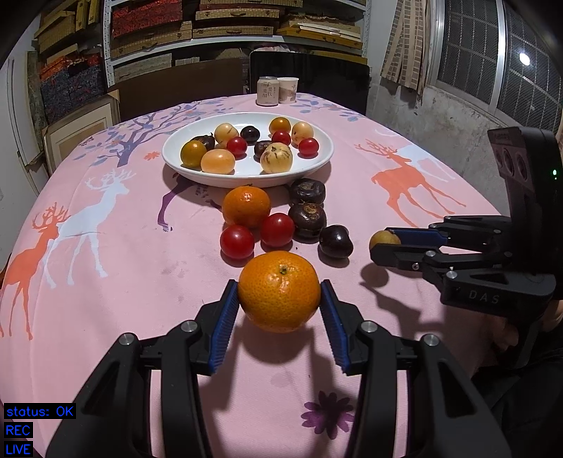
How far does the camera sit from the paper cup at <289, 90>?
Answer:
558 mm
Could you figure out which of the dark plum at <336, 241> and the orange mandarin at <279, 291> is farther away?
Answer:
the dark plum
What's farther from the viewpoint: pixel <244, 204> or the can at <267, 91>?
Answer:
the can at <267, 91>
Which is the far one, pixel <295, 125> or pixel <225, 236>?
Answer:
pixel <295, 125>
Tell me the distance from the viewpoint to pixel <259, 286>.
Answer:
105 mm
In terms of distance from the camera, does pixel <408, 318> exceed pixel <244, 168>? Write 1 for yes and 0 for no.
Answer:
0
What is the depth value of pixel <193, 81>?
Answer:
1044 mm
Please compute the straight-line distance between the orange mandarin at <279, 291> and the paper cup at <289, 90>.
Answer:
649 mm
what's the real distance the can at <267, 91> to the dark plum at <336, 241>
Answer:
547 mm
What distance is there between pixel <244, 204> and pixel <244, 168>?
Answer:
115 mm
